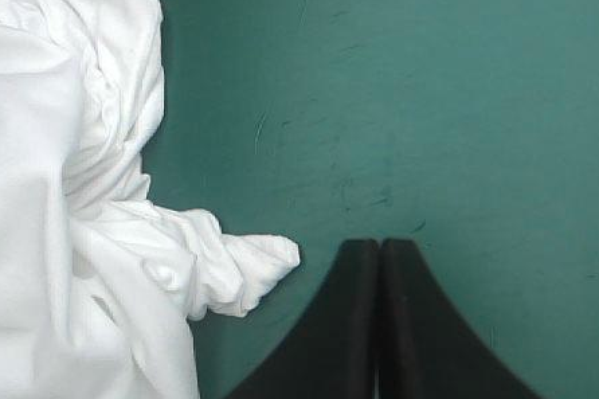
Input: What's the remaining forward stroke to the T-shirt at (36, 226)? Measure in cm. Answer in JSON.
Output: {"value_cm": 16.5}
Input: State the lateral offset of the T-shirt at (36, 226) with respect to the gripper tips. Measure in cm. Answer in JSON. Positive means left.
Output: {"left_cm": 15.5}
